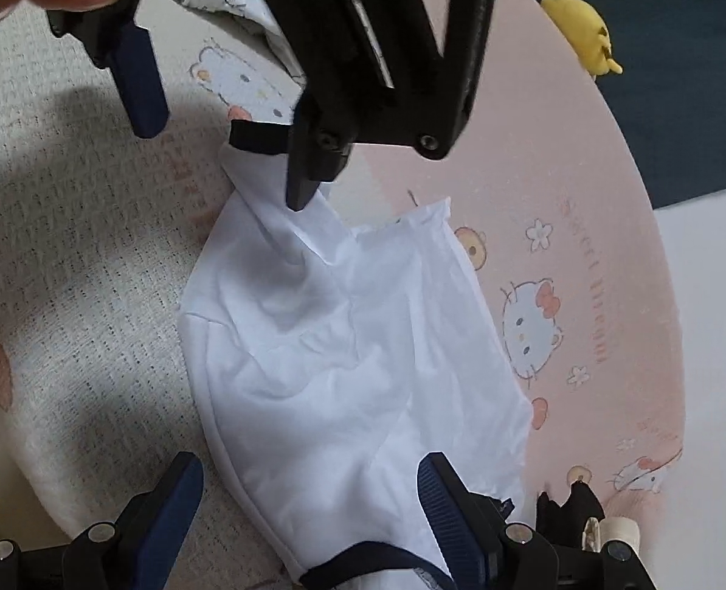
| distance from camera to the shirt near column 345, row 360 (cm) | 17.5 |
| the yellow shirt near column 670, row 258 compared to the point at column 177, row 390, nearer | Not found |
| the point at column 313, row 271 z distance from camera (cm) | 18.4 |
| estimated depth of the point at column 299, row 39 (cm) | 7.1 |
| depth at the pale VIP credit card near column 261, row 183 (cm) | No pale VIP credit card in view |
